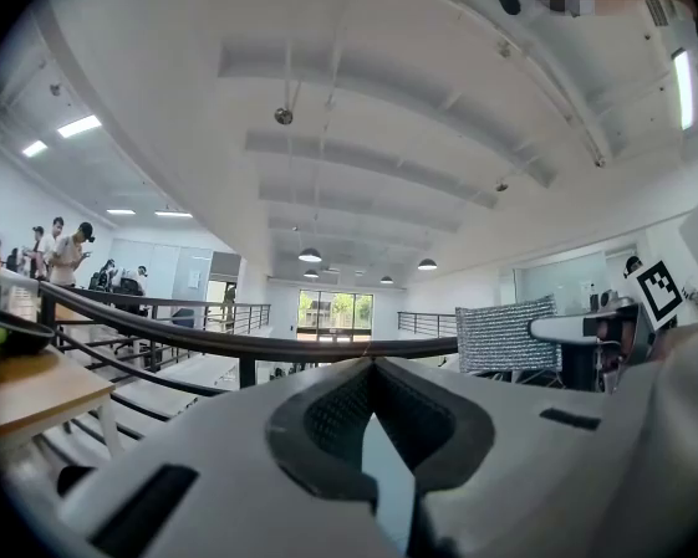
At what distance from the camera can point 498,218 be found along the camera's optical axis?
13.164 feet

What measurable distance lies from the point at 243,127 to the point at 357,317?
6395mm

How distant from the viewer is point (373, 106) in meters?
2.03

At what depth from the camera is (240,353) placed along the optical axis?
2.120 feet

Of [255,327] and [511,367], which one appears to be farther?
[255,327]

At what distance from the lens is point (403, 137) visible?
2.59m

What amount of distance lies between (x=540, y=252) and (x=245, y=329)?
781.6 centimetres

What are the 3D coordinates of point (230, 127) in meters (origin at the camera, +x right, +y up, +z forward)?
(-1.968, 2.367, 2.250)

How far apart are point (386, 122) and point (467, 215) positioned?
3.54 metres

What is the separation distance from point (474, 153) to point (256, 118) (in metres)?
3.84

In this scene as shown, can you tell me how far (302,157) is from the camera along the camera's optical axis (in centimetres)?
307.0

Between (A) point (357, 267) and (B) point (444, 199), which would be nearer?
(B) point (444, 199)

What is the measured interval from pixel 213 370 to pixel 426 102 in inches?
215.26

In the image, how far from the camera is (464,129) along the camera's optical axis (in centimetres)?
202.6

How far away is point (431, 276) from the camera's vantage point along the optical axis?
6154 mm

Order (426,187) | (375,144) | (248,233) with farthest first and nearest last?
(248,233), (426,187), (375,144)

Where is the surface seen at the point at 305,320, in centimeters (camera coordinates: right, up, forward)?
(-161.0, -151.7, 687.7)

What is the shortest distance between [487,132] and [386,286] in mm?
5969

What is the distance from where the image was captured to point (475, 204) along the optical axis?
382.2cm

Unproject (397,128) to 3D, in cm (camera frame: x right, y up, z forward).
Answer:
(73.3, 243.2, 243.4)

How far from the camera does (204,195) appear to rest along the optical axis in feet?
7.71

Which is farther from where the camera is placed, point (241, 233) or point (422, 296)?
point (422, 296)

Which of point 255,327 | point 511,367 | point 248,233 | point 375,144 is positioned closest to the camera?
point 511,367
